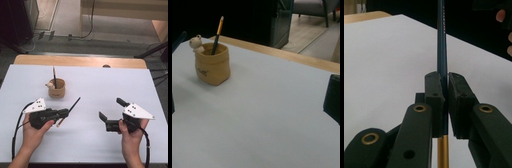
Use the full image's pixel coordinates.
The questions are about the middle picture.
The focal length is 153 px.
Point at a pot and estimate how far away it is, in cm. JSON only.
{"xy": [212, 64], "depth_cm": 31.9}
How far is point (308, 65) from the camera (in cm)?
44.1
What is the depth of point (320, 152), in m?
0.212
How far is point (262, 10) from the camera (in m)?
1.434
